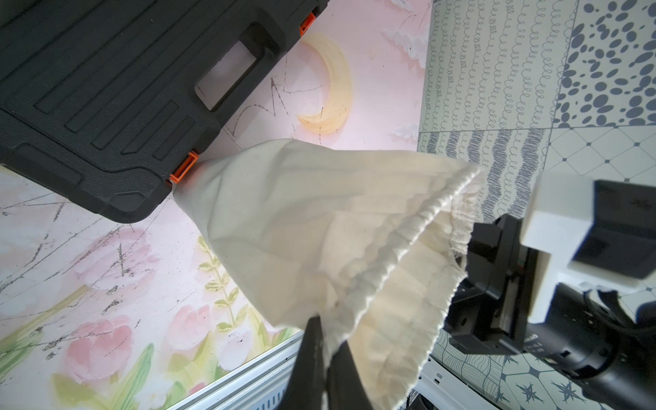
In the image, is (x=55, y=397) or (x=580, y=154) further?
(x=580, y=154)

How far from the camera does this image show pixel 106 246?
0.841 ft

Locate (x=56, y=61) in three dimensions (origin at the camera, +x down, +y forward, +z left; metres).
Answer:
(-0.091, 0.162, 0.189)

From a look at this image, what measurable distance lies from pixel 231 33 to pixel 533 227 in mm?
290

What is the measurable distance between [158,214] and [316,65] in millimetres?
317

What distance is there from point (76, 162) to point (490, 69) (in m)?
0.758

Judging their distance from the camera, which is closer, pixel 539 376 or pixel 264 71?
pixel 264 71

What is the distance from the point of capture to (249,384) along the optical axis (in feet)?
1.353

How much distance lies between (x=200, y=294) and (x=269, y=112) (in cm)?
27.0

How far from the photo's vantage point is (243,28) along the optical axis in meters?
0.240

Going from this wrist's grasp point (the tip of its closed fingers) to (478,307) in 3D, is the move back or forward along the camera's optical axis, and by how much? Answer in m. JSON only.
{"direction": "forward", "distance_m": 0.078}

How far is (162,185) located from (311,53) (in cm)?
30.0

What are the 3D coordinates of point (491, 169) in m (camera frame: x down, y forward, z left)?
(-0.071, 0.576, -0.420)

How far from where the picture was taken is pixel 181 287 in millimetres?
314

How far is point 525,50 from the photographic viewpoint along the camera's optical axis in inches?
19.96

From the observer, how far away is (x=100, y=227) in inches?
9.86

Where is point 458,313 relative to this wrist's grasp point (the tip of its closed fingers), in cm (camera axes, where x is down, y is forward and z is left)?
(3.6, 9.1, -10.9)

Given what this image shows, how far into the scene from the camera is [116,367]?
0.923ft

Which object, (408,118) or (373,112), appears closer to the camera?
(373,112)

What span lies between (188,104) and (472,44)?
68.6 centimetres

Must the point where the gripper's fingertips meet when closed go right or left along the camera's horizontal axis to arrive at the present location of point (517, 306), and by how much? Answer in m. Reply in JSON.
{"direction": "right", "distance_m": 0.136}

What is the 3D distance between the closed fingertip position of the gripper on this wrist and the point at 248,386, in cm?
43.4

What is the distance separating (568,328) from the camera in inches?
6.30

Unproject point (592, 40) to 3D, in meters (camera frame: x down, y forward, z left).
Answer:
(-0.281, 0.433, -0.508)

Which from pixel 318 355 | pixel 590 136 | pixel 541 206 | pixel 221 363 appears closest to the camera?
pixel 318 355

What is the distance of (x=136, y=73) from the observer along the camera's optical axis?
191 mm

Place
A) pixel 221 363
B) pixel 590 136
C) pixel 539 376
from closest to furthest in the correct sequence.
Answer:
pixel 221 363, pixel 590 136, pixel 539 376
